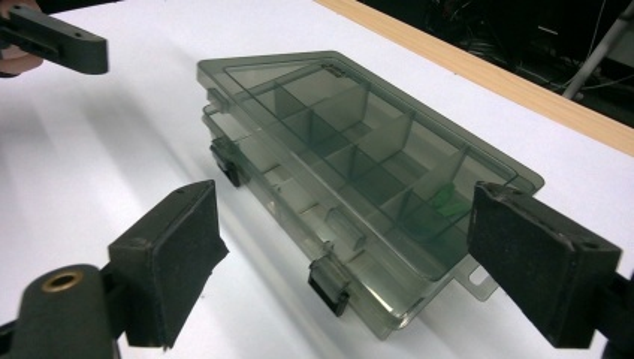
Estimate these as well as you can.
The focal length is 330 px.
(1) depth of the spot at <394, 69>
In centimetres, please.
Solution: 36.8 centimetres
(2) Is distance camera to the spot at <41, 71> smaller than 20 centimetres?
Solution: No
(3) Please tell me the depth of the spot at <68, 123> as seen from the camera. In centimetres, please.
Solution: 28.6 centimetres
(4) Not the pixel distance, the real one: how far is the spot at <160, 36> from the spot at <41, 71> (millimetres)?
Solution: 130 millimetres
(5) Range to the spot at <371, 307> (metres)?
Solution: 0.155 metres
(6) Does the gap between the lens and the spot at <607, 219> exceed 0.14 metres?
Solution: Yes
